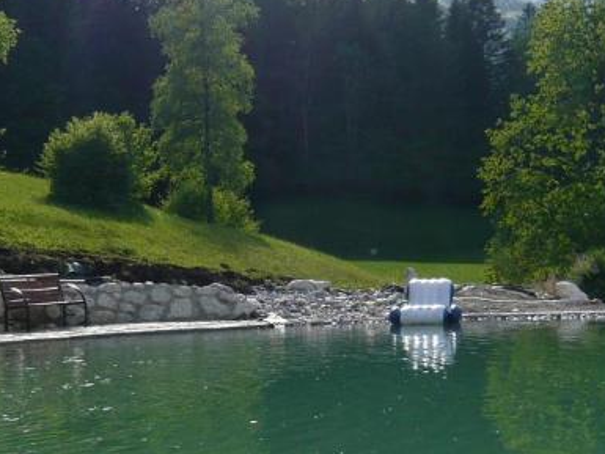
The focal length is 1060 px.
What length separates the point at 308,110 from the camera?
66298mm

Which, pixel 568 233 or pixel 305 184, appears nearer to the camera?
pixel 568 233

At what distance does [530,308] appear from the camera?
78.1 ft

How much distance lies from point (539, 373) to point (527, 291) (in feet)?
41.8

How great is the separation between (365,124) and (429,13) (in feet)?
32.0

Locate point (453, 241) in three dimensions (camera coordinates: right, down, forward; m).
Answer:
(7.81, 0.74, 54.50)

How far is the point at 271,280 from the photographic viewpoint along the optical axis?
26.7 meters

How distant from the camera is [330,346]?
1752 centimetres

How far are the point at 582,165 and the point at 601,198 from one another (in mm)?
5330

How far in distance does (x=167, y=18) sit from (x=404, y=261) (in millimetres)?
14326

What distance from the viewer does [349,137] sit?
65.4m

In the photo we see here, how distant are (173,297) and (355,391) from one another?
10726 millimetres

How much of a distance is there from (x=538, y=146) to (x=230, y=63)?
12.7m

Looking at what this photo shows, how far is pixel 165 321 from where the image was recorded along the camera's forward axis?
21635 mm

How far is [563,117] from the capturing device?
33.4 meters

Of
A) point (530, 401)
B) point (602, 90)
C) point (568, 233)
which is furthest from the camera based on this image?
point (602, 90)

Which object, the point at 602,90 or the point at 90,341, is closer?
the point at 90,341

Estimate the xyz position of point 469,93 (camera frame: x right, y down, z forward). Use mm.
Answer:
(10761, -8561, 68404)

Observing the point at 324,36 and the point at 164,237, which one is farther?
the point at 324,36

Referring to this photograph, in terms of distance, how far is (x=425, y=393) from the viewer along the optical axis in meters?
11.8

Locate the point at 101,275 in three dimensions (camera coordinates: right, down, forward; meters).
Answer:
(-4.30, 1.07, 23.20)

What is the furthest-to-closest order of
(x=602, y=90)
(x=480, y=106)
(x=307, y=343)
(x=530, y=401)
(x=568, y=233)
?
(x=480, y=106), (x=602, y=90), (x=568, y=233), (x=307, y=343), (x=530, y=401)

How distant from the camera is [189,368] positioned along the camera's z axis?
14.5 meters
